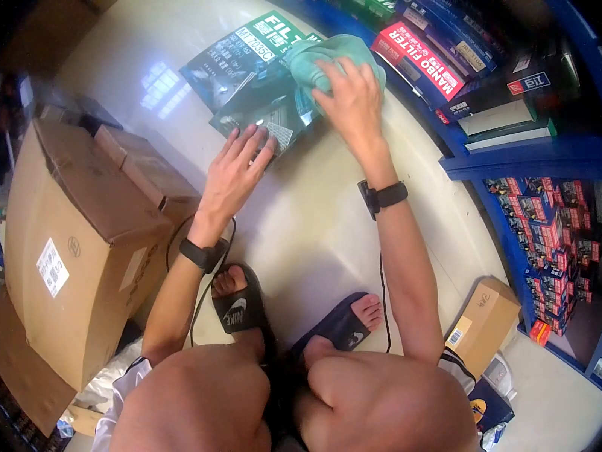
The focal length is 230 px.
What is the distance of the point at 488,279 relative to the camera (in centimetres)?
54.4

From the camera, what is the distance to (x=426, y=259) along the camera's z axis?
29.7 centimetres

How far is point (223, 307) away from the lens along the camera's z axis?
495 millimetres

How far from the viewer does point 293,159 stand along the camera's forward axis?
51.3cm

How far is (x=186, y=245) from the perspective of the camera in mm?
341

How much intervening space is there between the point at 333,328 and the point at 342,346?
0.054 metres

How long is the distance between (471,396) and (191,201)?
1.103m

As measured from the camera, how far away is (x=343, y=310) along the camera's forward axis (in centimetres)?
54.4

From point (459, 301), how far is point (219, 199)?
0.722 m

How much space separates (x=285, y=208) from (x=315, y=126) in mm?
204

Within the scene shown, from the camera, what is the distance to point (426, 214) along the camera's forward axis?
0.548m

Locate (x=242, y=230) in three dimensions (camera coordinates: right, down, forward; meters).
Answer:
(-0.135, 0.009, 0.526)

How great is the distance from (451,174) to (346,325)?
1.551 ft

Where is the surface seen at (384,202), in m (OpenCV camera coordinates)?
(0.116, -0.034, 0.307)

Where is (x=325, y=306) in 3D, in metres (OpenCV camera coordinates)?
(0.061, 0.202, 0.554)

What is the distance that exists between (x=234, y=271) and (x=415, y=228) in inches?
14.96

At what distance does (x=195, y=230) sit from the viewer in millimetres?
342

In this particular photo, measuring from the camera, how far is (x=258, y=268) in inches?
21.02
